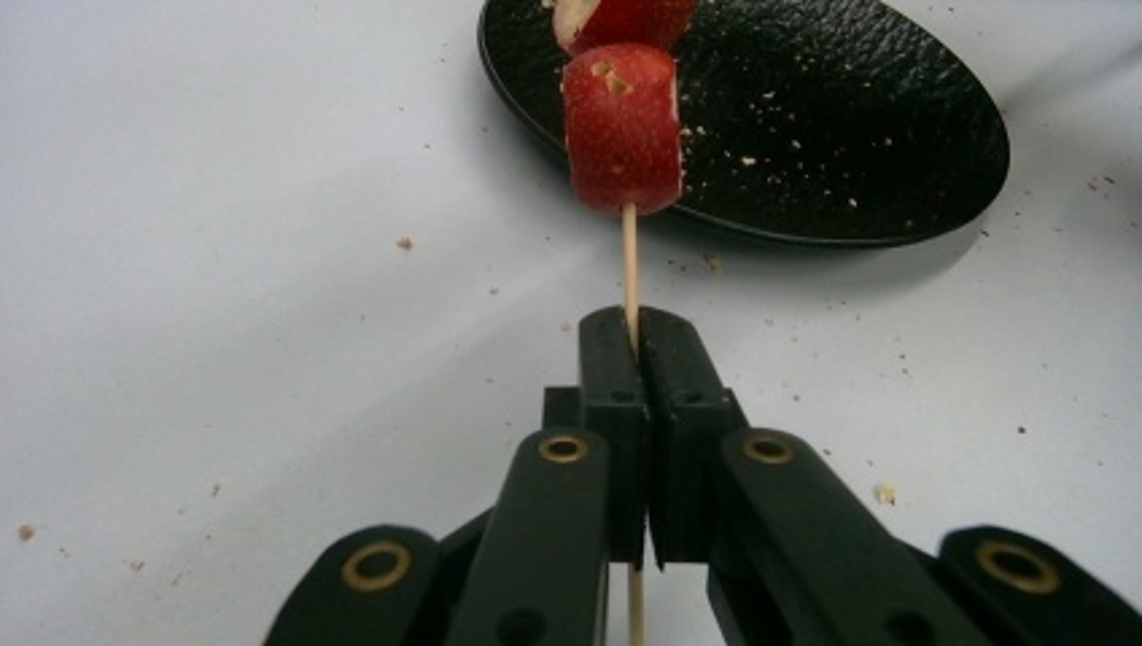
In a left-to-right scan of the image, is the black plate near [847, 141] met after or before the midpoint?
after

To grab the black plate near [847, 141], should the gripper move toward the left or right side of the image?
right

